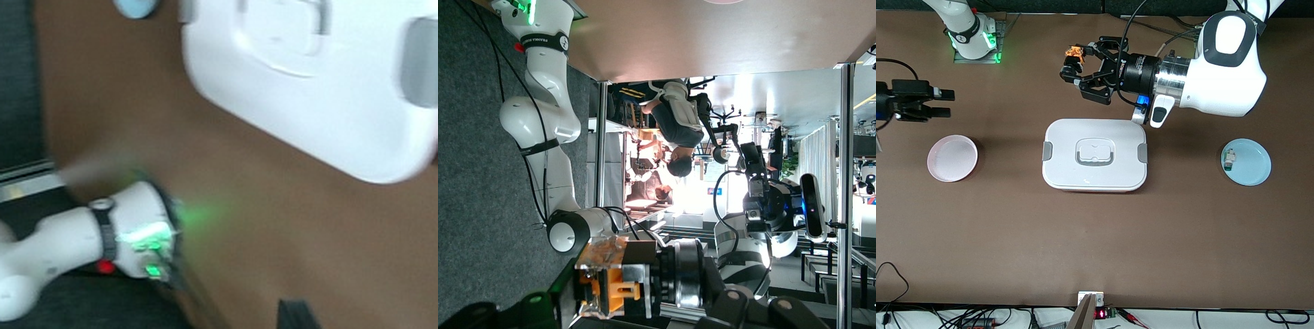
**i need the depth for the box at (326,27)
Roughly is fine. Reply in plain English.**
Approximately 499 mm.

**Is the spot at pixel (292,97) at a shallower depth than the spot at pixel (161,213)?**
Yes.

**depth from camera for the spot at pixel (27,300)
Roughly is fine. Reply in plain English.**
That's 1012 mm.

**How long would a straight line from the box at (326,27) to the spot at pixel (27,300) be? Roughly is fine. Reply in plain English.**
Roughly 759 mm.

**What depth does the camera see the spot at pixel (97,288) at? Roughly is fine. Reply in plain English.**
1332 mm or so.

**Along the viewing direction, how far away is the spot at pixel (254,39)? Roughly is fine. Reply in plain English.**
The spot at pixel (254,39) sits about 582 mm away.

